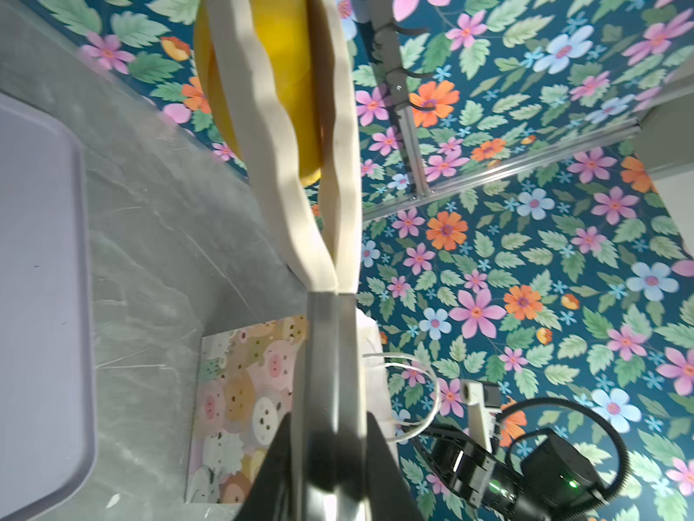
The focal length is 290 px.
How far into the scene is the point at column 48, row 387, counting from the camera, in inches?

10.5 in

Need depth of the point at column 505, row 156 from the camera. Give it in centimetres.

84.8 cm

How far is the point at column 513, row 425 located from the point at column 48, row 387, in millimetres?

915 mm

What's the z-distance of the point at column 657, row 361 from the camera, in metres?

0.696 m

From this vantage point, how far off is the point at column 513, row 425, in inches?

30.0 in

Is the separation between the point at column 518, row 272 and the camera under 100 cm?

Yes

